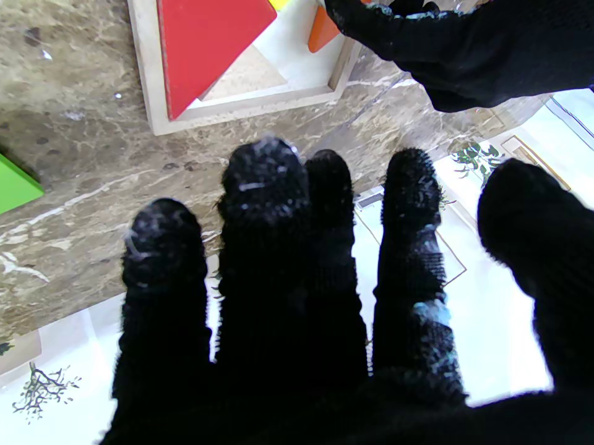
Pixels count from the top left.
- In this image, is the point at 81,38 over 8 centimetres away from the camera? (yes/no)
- yes
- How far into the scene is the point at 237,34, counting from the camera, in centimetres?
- 20 centimetres or so.
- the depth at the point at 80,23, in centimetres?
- Roughly 17 centimetres from the viewpoint.
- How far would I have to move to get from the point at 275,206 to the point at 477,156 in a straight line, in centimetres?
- 83 centimetres
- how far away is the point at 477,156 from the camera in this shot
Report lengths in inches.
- 30 inches, roughly.
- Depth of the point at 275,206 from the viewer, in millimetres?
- I'd estimate 71 millimetres.
